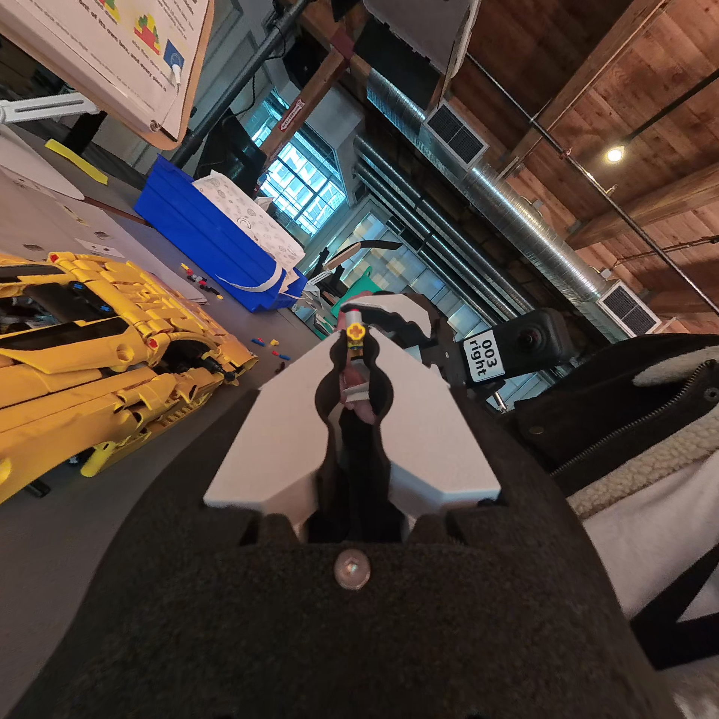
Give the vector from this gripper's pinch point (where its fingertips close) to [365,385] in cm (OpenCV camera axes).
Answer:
(0.4, 3.1, 4.0)

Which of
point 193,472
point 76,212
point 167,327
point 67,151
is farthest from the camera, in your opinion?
point 67,151

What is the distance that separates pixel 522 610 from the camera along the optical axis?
45mm

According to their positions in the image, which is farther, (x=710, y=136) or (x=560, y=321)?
(x=710, y=136)

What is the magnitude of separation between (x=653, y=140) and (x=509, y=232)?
4.204 ft

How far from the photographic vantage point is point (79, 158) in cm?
51.3

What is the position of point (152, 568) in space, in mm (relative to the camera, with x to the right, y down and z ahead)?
(-36, 37, 53)

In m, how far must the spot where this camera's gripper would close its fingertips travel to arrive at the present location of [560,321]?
0.166

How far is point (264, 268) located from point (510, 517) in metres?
0.539

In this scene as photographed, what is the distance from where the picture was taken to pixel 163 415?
0.188m

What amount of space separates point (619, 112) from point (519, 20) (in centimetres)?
112.7

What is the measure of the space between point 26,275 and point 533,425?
42.1 centimetres

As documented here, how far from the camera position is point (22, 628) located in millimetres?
101

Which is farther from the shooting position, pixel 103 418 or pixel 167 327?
pixel 167 327

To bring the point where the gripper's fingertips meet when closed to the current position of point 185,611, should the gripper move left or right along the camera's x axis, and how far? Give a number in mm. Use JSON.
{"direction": "left", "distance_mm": 26}

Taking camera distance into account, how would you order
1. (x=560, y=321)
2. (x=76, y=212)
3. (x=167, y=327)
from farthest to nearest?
(x=76, y=212)
(x=560, y=321)
(x=167, y=327)

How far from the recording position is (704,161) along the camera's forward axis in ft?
7.791

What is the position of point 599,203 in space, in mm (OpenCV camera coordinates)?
(2665, -1737, 3352)

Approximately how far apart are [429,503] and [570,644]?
2.9cm

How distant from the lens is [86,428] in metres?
0.120

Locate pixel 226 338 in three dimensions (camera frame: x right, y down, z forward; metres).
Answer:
(-0.129, -0.021, 0.293)

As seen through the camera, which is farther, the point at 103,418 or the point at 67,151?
the point at 67,151

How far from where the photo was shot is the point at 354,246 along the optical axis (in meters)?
1.551

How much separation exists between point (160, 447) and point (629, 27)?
10.109 feet

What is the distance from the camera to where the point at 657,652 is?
0.599ft

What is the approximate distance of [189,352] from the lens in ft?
0.725

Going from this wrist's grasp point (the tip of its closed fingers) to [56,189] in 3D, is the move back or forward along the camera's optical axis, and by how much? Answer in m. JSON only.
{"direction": "forward", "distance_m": 0.208}
